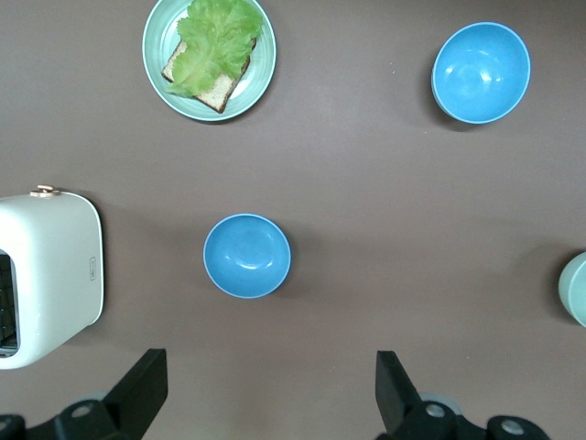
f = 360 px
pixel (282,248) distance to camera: 56.9 cm.
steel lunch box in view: No.
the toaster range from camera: 48.6 cm.
